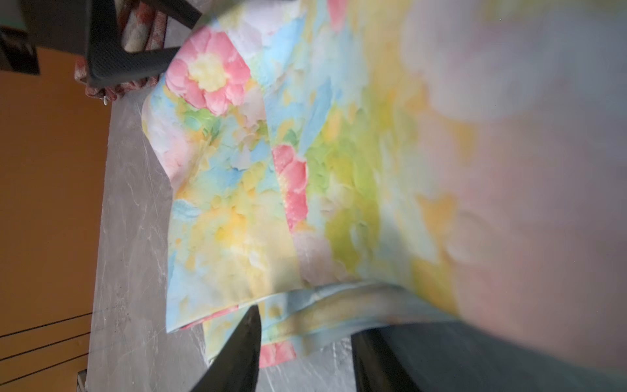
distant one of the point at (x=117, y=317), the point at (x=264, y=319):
The point at (x=117, y=317).
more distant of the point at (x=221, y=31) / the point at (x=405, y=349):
The point at (x=221, y=31).
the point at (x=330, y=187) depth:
3.5 inches.
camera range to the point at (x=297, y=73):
3.9 inches.
